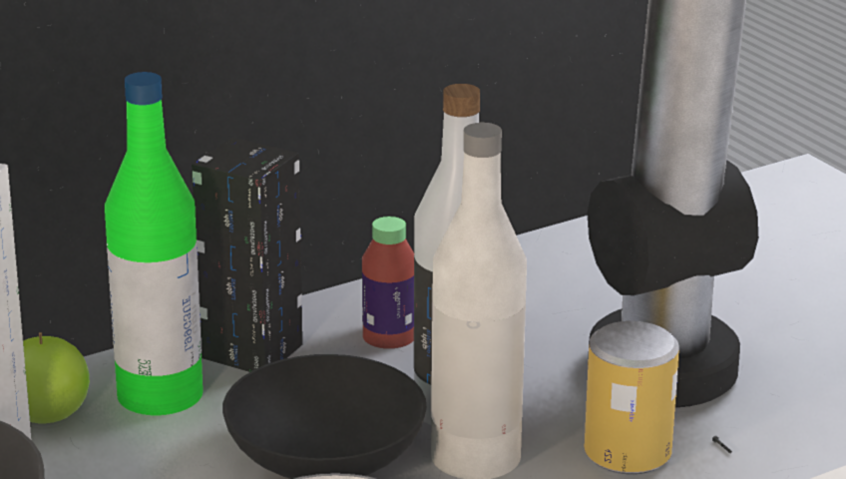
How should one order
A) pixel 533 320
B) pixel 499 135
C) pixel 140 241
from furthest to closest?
1. pixel 533 320
2. pixel 140 241
3. pixel 499 135

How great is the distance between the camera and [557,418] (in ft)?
6.291

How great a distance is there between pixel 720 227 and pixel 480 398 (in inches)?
10.54

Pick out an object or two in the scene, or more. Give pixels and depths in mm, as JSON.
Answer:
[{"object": "bottle", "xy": [388, 286], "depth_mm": 1995}]

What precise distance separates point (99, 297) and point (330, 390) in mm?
471

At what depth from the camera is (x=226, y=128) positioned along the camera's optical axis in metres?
2.303

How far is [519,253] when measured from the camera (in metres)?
1.765

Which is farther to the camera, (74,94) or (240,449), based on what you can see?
(74,94)

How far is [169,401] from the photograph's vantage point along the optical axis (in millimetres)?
1913

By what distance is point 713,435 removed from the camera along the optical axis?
1894 millimetres

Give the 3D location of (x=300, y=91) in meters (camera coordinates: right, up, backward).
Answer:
(-0.130, 0.157, -2.334)

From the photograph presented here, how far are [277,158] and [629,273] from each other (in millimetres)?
323

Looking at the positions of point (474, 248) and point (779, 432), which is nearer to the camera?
point (474, 248)

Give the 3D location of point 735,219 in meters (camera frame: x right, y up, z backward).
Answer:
(0.269, 0.018, -1.892)

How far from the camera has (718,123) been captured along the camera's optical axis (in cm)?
184.0

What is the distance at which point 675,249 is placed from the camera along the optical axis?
1.871 m

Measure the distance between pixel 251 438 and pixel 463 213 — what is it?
0.280 metres

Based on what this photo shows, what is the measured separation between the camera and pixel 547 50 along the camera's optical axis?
2494mm
